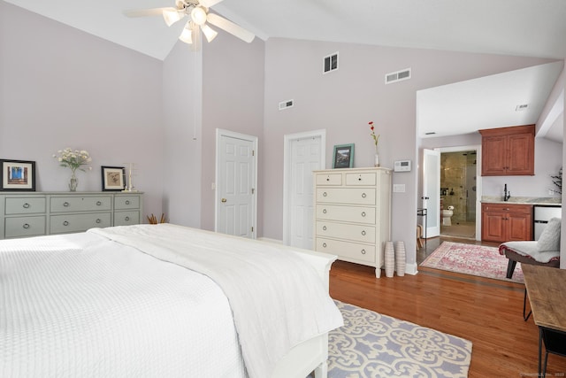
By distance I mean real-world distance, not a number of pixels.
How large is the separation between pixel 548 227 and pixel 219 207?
164 inches

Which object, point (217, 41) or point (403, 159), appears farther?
point (217, 41)

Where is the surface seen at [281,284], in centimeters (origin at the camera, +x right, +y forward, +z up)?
(-1, 127, -44)

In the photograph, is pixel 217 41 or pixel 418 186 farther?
pixel 418 186

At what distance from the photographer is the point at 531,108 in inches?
177

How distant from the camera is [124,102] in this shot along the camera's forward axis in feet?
14.5

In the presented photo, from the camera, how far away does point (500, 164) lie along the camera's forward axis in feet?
19.0

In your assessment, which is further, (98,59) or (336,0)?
(98,59)

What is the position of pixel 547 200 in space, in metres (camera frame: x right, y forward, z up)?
(5.16, 5.43, -0.22)

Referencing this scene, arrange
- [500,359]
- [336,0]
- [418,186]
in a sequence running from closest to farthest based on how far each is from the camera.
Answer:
[500,359], [336,0], [418,186]

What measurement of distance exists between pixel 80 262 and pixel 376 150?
11.3 ft

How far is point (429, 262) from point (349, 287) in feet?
5.87

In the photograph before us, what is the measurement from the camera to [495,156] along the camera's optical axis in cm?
583

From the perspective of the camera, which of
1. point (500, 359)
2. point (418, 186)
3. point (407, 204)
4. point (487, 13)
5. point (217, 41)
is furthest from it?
point (418, 186)

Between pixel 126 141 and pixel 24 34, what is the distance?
169cm

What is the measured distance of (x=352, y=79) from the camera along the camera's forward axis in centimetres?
409

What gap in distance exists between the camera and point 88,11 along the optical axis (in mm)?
3840

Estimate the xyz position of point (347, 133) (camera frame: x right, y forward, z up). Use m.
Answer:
(0.95, 4.14, 0.83)

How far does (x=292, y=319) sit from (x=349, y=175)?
8.41 feet

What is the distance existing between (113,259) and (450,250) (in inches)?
206

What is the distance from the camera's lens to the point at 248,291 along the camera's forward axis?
1122 millimetres

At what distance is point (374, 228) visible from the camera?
338 centimetres

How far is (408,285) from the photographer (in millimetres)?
3199
